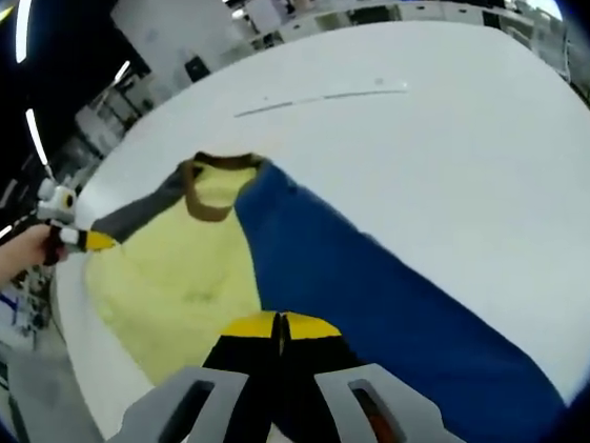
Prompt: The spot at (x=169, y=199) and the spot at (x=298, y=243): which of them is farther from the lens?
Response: Looks like the spot at (x=169, y=199).

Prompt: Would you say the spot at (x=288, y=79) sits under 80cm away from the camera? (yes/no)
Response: Yes

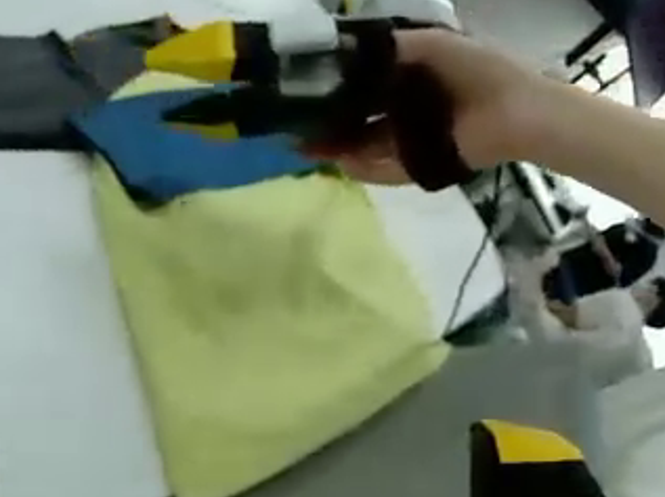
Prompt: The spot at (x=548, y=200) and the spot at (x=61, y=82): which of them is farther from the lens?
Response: Looks like the spot at (x=548, y=200).

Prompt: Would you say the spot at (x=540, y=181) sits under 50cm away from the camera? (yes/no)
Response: No

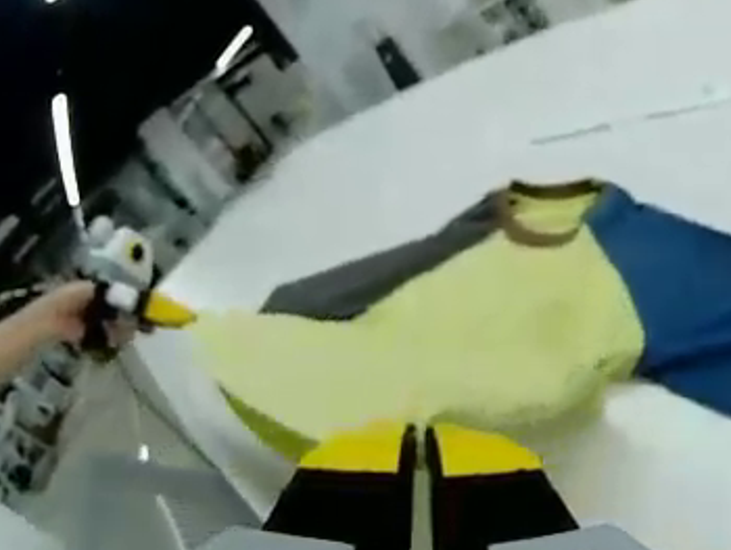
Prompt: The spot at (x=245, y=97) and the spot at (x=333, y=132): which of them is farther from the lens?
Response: Looks like the spot at (x=245, y=97).

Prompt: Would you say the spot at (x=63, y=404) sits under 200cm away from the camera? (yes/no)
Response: No

